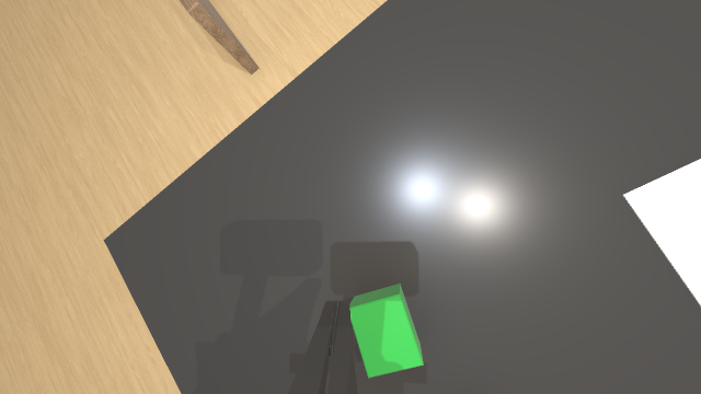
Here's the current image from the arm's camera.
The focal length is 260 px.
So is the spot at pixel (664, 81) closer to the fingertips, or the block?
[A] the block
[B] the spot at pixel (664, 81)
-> [A] the block
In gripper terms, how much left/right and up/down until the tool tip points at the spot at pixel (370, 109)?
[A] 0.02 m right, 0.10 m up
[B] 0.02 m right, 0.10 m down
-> [A] 0.02 m right, 0.10 m up
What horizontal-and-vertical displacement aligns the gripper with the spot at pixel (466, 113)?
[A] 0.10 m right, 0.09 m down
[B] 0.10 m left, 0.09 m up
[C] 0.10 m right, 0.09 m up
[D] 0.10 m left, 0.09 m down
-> [C] 0.10 m right, 0.09 m up
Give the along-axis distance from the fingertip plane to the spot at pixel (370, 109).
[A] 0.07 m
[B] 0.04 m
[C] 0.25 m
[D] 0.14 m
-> [D] 0.14 m
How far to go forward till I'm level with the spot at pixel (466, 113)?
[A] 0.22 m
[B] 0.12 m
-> [B] 0.12 m
